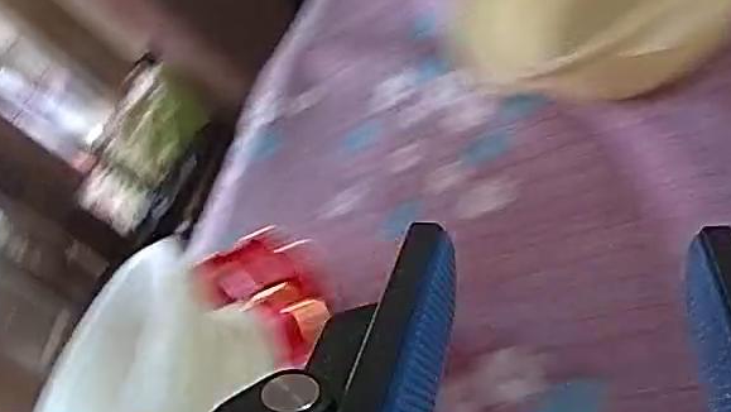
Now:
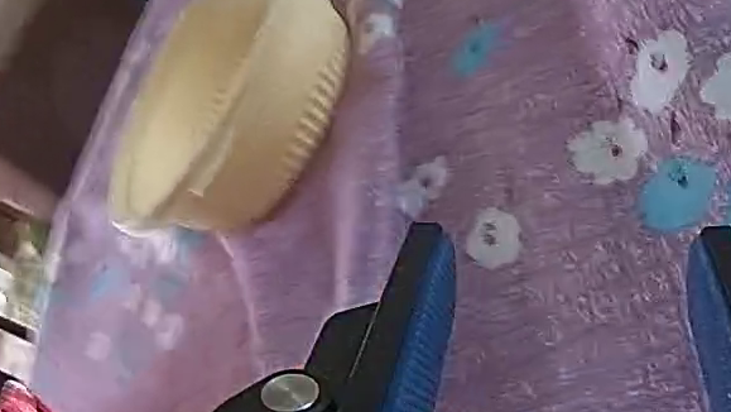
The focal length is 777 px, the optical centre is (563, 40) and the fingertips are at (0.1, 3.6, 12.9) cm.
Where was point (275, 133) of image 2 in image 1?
[711, 12]
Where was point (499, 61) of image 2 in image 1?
out of view
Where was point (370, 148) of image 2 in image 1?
out of view
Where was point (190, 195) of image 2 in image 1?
[622, 56]
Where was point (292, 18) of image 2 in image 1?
out of view
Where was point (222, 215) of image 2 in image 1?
[626, 83]
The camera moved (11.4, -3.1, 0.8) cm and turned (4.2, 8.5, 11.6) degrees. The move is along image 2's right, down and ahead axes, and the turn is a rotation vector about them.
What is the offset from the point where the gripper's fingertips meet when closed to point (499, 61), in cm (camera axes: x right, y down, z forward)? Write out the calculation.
Same point in image 1: out of view, so can't triangulate
Depth by eye ≈ 23.6 cm
Right of the camera = (x - centre x) · depth / focal length = (499 - 563) · 23.6 / 777 = -1.9 cm
Down from the camera = (y - centre y) · depth / focal length = (61 - 40) · 23.6 / 777 = 0.6 cm
From the fingertips = (right, down, depth) - fingertips = (-1.9, 0.6, 23.6) - (0.1, 3.6, 12.9) = (-2.0, -3.0, 10.7) cm
Between the fingers? no
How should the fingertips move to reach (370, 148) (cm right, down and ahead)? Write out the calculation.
Same point in image 1: out of view, so can't triangulate
Depth by eye ≈ 24.3 cm
Right of the camera ≈ -6.2 cm
Down from the camera ≈ 3.5 cm
From the fingertips = (right, down, depth) - fingertips = (-6.2, 3.5, 24.3) - (0.1, 3.6, 12.9) = (-6.3, -0.1, 11.4) cm
Between the fingers? no
